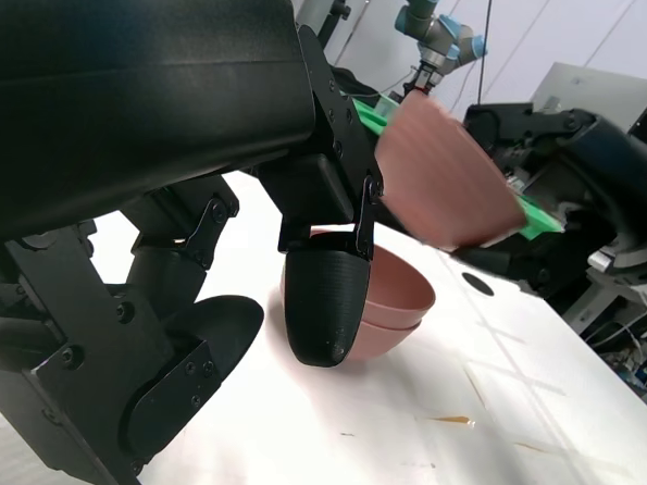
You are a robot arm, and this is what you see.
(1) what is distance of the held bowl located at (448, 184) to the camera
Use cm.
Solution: 24.6 centimeters
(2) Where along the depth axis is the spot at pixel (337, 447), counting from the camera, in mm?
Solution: 262 millimeters
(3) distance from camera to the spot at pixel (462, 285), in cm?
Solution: 64.4 centimeters
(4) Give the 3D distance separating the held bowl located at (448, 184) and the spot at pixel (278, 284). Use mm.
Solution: 200 millimeters
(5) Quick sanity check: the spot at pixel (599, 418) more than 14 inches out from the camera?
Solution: yes
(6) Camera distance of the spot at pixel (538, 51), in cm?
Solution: 213.1 centimeters
